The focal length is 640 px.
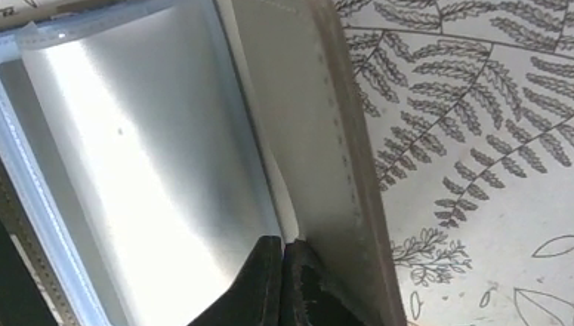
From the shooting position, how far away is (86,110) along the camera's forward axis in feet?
0.475

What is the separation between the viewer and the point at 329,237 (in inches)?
4.95

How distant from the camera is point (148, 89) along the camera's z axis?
144 millimetres

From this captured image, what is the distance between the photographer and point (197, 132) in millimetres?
151

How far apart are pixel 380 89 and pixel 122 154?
63 mm

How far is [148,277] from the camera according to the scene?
0.543ft

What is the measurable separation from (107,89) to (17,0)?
4.5 centimetres

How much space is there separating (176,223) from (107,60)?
4.3 cm

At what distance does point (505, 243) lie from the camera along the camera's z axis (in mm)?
164

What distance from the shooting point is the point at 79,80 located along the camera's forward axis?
0.463 ft

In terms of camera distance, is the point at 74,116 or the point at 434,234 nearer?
the point at 74,116

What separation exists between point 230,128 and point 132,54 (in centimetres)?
3.0

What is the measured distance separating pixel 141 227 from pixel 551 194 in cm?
10.1

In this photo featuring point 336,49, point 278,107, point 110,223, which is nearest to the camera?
point 336,49

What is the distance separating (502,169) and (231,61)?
0.230 feet

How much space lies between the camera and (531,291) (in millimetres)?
169

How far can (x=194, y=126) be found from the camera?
0.151 meters

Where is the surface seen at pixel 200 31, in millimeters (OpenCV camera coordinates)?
(-20, -30, 146)

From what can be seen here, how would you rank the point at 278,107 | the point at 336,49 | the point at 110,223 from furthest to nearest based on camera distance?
1. the point at 110,223
2. the point at 278,107
3. the point at 336,49

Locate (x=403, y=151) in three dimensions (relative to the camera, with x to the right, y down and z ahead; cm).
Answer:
(2.9, -0.3, 15.9)

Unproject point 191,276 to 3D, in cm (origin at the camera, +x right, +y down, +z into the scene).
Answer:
(-2.5, 2.9, 16.5)
